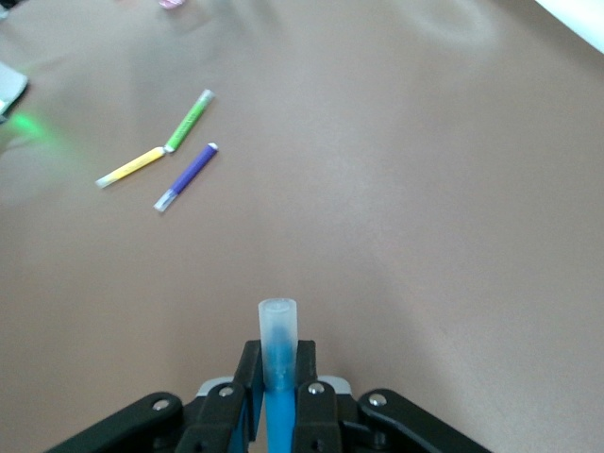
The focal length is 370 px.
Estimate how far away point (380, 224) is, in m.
0.417
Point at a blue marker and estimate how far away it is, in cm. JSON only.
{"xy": [210, 150], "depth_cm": 56.1}
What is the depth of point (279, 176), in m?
0.502
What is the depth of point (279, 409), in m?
0.146
